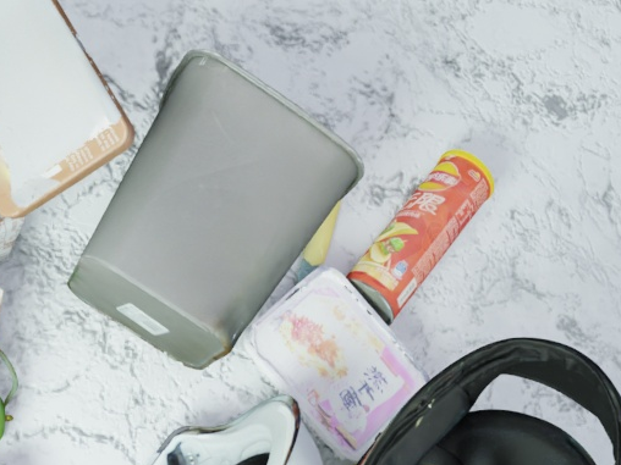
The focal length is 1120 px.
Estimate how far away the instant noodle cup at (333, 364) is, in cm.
112.6
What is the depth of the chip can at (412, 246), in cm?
120.2
